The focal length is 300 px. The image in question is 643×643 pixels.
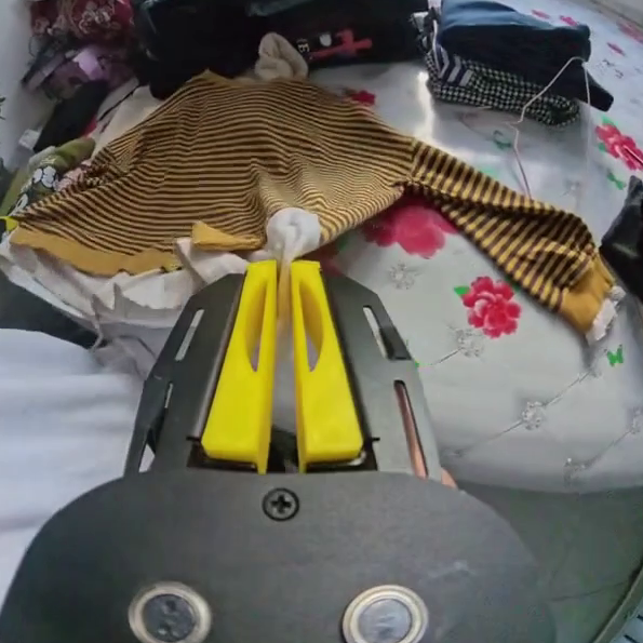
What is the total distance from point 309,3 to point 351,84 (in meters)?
0.212

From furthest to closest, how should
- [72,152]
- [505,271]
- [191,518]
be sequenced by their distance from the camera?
[72,152] > [505,271] > [191,518]

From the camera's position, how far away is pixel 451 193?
418 mm

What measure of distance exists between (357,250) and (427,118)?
1.107 ft

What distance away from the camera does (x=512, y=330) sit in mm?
372

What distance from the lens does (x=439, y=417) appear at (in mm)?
357

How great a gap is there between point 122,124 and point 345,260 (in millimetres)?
742

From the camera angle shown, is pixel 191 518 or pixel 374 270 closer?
pixel 191 518

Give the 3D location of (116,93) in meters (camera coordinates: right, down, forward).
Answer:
(-0.778, -0.866, 0.769)

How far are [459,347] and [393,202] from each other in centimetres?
23.9

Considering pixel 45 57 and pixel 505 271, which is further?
pixel 45 57

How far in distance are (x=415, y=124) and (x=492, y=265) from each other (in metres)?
0.316

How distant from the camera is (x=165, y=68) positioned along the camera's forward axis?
55.5cm

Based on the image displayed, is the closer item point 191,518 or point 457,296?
point 191,518

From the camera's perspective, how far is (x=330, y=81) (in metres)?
0.575

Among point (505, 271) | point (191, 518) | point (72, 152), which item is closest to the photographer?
point (191, 518)

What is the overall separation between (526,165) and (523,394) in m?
0.388

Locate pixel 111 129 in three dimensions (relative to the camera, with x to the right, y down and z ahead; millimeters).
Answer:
(-576, -523, 594)

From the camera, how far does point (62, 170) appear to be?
517mm

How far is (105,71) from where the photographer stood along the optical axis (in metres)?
0.741

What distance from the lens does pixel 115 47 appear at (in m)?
0.694

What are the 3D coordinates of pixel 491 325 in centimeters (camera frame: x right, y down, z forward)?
(22.6, 1.2, 37.9)

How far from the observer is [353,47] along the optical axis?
53.2cm
